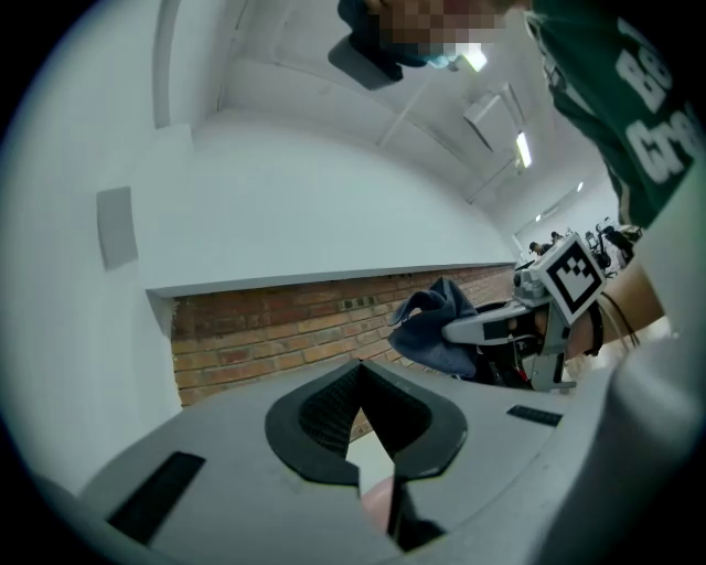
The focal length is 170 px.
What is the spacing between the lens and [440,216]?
1.469 metres

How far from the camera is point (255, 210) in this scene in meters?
0.569

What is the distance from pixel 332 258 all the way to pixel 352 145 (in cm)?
141.9

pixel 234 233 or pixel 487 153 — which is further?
pixel 487 153

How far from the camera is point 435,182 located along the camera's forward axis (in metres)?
2.076

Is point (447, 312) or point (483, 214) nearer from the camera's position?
point (447, 312)

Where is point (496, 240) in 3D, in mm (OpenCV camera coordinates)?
(2818, -844, 2717)

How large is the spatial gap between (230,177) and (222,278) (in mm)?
512

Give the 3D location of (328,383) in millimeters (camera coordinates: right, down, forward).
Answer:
(-14, 51, 75)

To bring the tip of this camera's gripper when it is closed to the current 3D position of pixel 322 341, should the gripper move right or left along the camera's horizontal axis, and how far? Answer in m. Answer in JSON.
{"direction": "left", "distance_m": 0.146}

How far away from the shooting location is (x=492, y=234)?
2.701 m

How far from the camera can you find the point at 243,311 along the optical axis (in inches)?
21.89

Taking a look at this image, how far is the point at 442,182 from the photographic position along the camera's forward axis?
7.826 ft

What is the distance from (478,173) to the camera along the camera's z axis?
8.530 ft

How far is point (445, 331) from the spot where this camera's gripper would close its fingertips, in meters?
0.115

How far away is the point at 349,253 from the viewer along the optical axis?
70.4cm

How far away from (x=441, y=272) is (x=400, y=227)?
591 millimetres

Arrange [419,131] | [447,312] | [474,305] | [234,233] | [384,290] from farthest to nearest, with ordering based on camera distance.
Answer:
1. [419,131]
2. [474,305]
3. [384,290]
4. [234,233]
5. [447,312]

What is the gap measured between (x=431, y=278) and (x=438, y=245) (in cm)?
25.4

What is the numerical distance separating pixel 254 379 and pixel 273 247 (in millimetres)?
465

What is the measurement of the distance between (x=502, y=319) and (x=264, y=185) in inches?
35.49

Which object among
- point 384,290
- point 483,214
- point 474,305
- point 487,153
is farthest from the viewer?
point 483,214

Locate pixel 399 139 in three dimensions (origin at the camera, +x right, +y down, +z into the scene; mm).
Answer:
(570, -1876, 1764)

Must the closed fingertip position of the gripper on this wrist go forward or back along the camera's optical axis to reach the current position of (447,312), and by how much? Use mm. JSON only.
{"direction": "forward", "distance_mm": 67}

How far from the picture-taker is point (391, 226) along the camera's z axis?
0.946 m

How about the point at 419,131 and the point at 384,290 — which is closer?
the point at 384,290

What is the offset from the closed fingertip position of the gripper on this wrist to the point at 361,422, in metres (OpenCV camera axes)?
(0.011, 0.514, 0.448)
